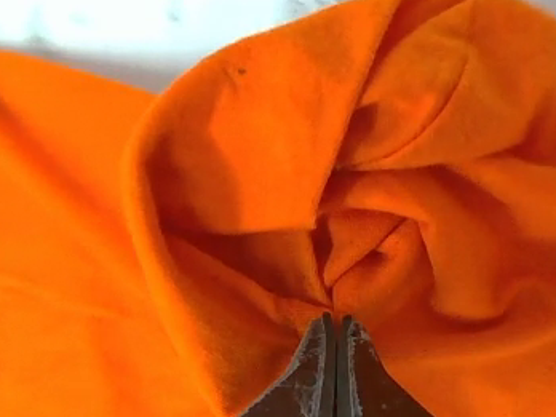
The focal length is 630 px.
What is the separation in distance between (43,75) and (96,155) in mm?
43

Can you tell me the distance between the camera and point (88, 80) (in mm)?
273

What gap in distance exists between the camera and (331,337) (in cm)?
13.0

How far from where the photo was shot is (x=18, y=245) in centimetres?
31.1

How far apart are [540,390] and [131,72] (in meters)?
0.202

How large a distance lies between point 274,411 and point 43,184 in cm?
22.5

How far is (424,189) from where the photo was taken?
0.638ft

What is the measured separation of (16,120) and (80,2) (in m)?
0.060

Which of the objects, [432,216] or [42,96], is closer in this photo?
[432,216]

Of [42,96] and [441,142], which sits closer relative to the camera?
[441,142]

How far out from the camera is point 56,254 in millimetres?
300

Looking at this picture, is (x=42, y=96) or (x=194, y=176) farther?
(x=42, y=96)

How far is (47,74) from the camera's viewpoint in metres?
0.281

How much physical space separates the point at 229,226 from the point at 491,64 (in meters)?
0.093

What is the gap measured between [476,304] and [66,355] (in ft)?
0.664

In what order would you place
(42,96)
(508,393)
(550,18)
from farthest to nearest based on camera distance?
(42,96) > (508,393) > (550,18)

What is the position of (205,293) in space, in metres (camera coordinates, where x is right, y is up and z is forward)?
(-0.020, -0.024, 0.181)

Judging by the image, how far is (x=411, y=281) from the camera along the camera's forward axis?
200 millimetres

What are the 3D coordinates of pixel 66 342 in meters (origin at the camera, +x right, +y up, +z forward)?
(-0.100, -0.064, 0.305)

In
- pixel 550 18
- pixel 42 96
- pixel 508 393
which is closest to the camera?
pixel 550 18

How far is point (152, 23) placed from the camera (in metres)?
0.263

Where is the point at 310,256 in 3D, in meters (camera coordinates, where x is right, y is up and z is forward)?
(0.011, -0.015, 0.194)

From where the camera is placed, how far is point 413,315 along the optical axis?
20.3cm
